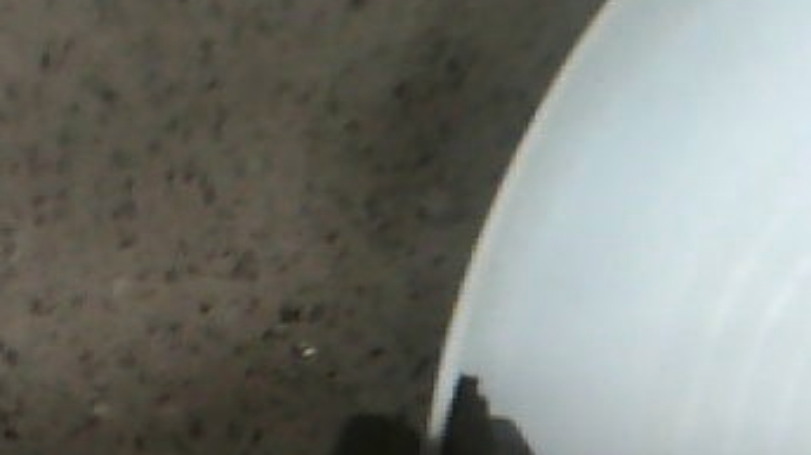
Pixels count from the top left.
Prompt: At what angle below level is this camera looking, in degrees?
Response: 81

